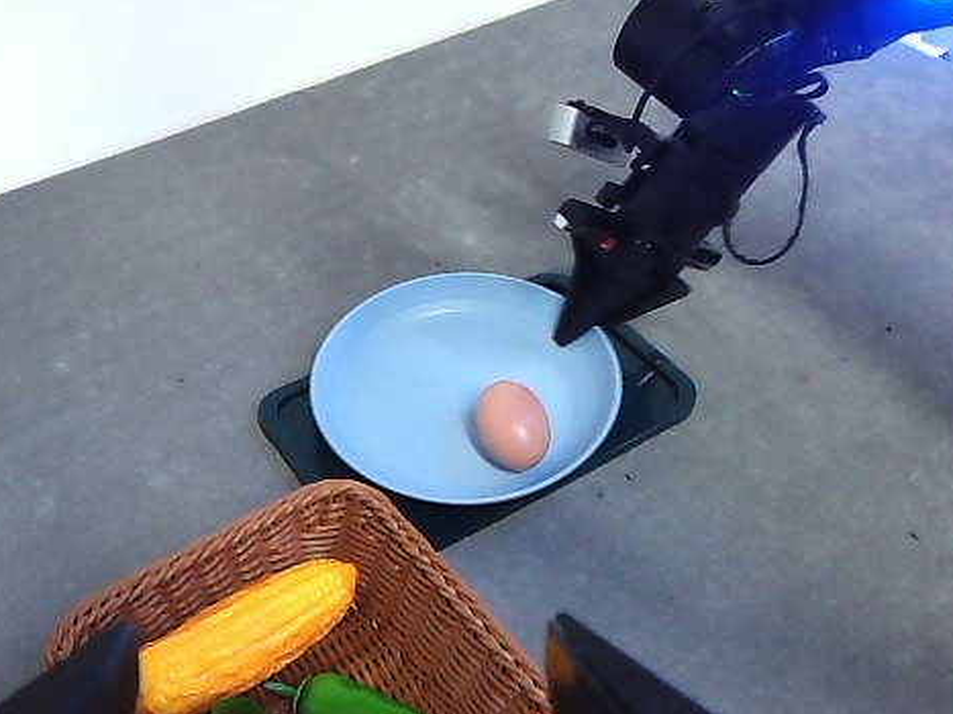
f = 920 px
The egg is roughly 2 inches across.
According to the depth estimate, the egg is 23 inches from the camera.
